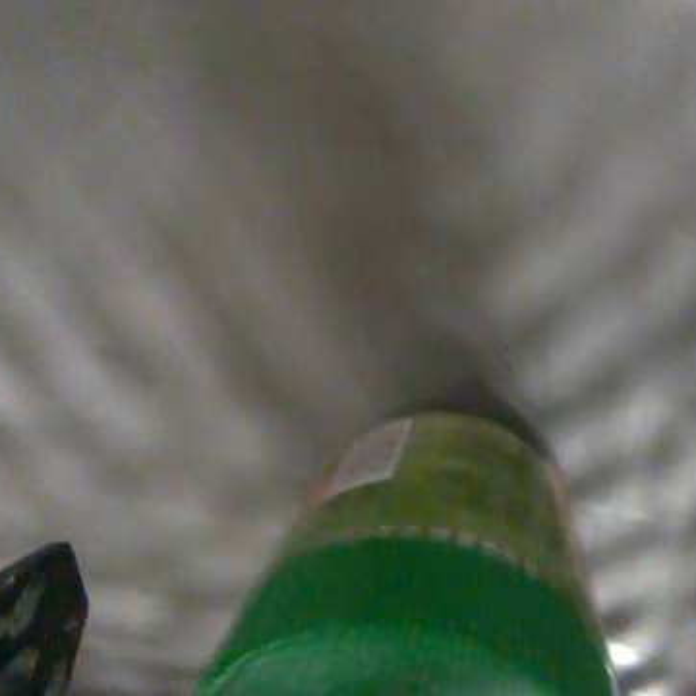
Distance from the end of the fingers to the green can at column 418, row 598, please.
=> About 0.4 in from the green can at column 418, row 598.
